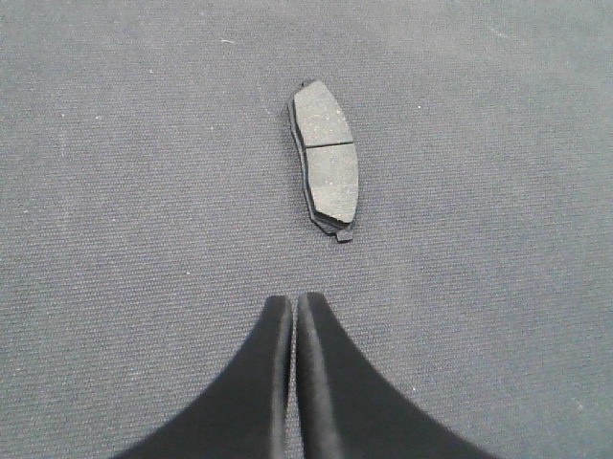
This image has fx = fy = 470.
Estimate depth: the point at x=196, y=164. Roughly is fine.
I'd say 29 cm.
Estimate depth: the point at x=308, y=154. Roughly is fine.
I'd say 30 cm.
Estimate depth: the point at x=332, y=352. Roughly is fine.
I'd say 9 cm.
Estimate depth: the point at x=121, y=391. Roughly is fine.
I'd say 25 cm.
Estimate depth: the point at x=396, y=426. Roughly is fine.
I'd say 6 cm.
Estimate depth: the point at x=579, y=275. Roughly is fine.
I'd say 29 cm.
